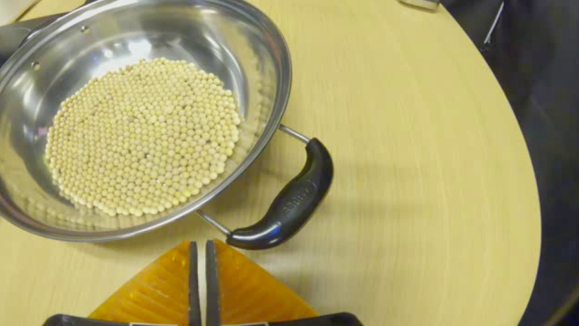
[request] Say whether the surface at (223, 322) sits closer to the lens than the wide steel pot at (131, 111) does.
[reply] Yes
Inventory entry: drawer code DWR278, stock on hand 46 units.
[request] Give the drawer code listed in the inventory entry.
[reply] The drawer code is DWR278.
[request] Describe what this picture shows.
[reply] A shiny metal pan holding a layer of small, round, pale yellow beans or beads sits on a light wood-look table, with orange gripper fingers at the bottom edge.
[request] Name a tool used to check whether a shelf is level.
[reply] A spirit level.
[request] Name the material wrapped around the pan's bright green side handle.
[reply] The side handle is black, not green; its material looks like plastic.
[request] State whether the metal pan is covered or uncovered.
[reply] Uncovered.
